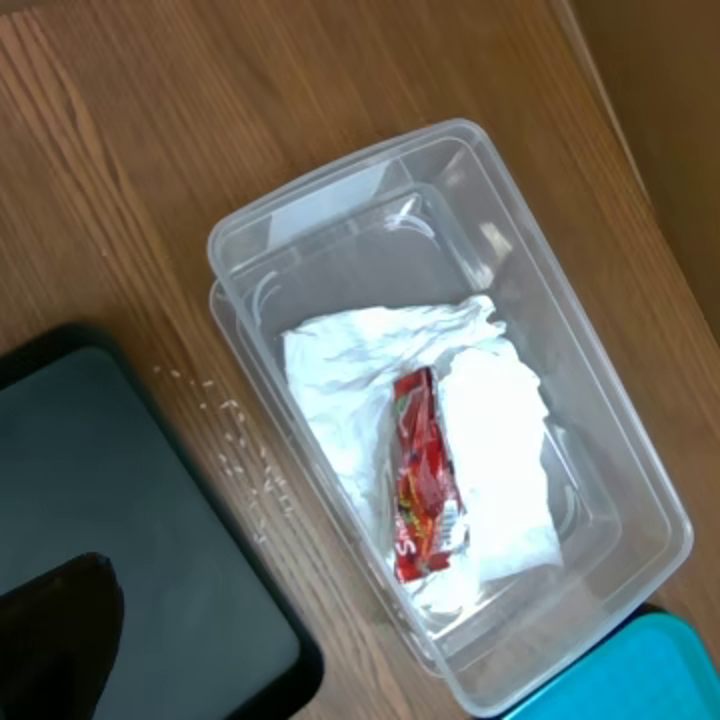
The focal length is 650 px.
**Question:** depth from camera for the red wrapper located at (429, 503)
A: 82.8 centimetres
B: 41.3 centimetres
C: 165.9 centimetres
**Answer:** B

**Question:** Tell me the actual length of the red wrapper located at (429, 503).
A: 22.4 centimetres
B: 13.0 centimetres
C: 38.4 centimetres
**Answer:** B

**Question:** Can you estimate how wide the red wrapper located at (429, 503) actually is?
A: 6.7 centimetres
B: 11.5 centimetres
C: 3.9 centimetres
**Answer:** C

